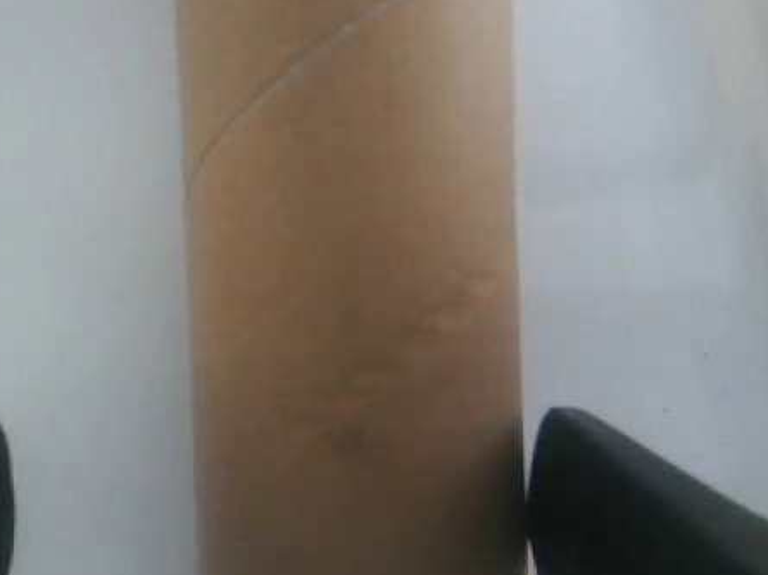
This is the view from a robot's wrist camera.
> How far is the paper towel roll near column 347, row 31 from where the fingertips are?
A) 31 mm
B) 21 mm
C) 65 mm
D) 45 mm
C
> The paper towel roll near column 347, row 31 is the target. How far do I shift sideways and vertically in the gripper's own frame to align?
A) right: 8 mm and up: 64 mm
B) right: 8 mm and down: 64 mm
A
